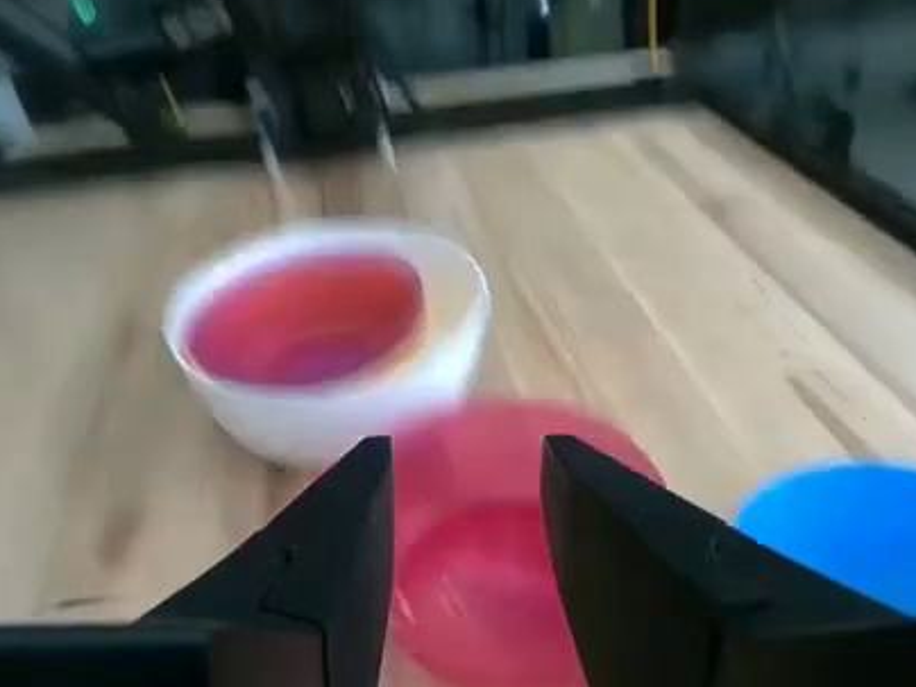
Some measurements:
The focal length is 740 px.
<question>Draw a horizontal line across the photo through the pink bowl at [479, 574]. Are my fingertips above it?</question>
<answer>yes</answer>
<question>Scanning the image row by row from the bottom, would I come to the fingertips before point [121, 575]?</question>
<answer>no</answer>
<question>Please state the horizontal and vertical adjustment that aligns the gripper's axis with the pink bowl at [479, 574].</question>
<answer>right by 1.8 centimetres / down by 13.4 centimetres</answer>
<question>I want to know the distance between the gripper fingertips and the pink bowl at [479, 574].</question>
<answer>about 19.8 centimetres</answer>
